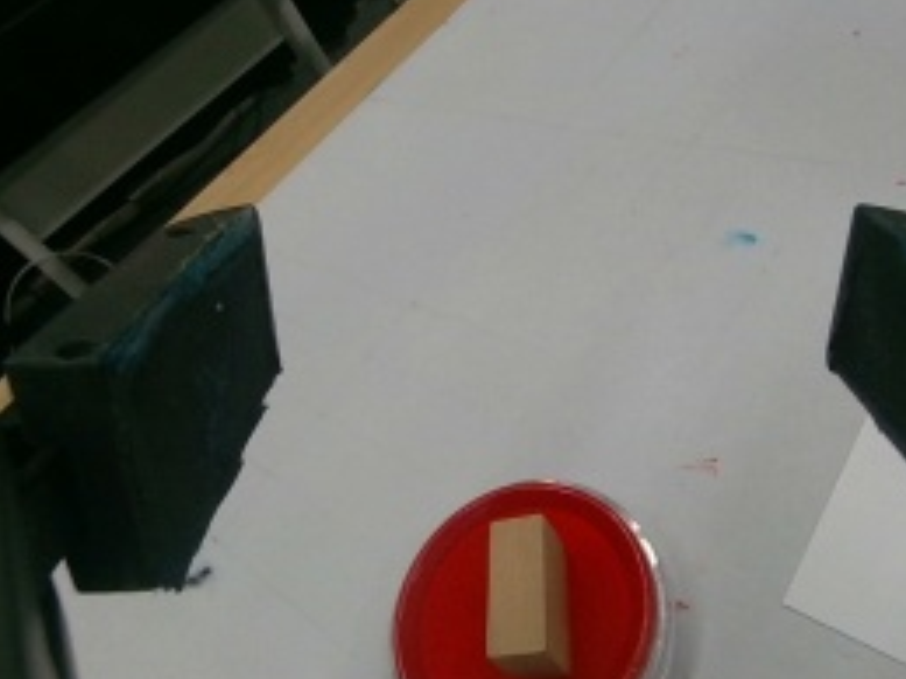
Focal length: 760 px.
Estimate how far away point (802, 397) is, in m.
0.236
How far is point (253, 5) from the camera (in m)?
1.689
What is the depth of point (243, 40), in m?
1.694
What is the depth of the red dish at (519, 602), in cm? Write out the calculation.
Real size ≈ 7.5 cm
Edge pixels: (400, 602), (659, 602)
Size in pixels = 659 - 400 = 259 px
Distance = focal length · real size / size in pixels = 760 · 7.5 / 259 = 22.0 cm
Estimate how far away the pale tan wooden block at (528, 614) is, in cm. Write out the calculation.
Real size ≈ 3.8 cm
Edge pixels: (528, 516), (528, 677)
Size in pixels = 677 - 516 = 161 px
Distance = focal length · real size / size in pixels = 760 · 3.8 / 161 = 17.9 cm
